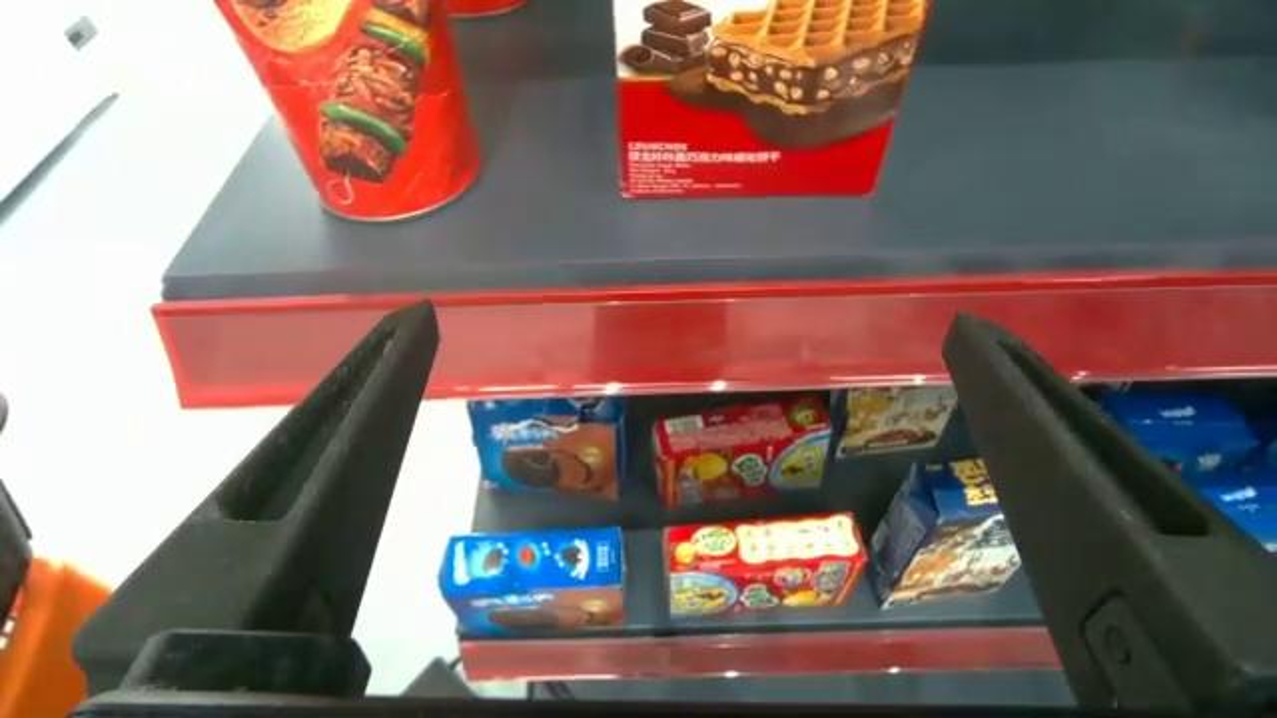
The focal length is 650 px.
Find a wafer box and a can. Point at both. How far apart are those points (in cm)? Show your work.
Wafer box: at (761, 78), depth ≈ 21.1 cm
Can: at (352, 58), depth ≈ 20.3 cm
Offset in the image plane ≈ 13.0 cm
Depth offset = 21.1 - 20.3 = 0.8 cm
Total distance = √(offset in the image plane² + depth offset²) = √(13.0² + 0.8²) = 13.0 cm
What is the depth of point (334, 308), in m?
0.223
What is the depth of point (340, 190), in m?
0.234
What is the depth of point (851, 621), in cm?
50.1
